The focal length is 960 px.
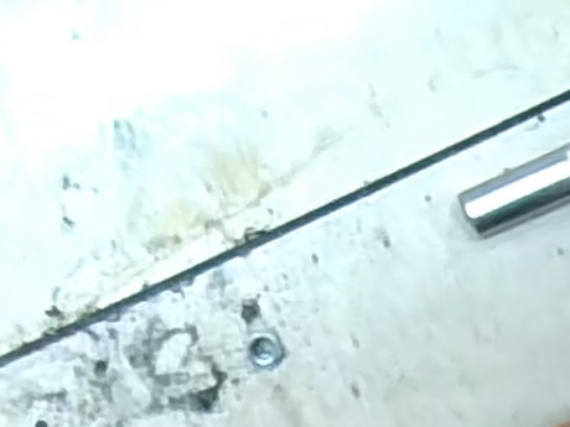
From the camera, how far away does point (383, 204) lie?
365mm

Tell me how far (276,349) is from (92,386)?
0.238ft

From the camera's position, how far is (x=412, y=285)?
365 millimetres

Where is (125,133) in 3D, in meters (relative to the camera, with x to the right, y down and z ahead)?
(-0.061, -0.031, 0.364)

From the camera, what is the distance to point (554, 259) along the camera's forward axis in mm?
365

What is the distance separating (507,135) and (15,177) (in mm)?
186

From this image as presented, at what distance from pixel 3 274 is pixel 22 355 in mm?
33

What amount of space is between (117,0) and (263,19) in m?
0.056

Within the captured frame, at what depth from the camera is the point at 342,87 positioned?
36.1 centimetres

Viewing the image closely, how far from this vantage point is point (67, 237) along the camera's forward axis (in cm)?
36.5

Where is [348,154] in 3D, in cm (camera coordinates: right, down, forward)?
(2.4, -2.2, 36.4)

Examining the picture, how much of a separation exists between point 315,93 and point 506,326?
11.1cm

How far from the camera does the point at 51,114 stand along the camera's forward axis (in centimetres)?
36.3

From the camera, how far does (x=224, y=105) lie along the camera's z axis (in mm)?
363

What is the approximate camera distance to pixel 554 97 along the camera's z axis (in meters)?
0.362

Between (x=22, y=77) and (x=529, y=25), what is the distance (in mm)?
190

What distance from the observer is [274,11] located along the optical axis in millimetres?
361

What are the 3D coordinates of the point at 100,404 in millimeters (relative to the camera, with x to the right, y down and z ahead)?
(-71, 74, 367)
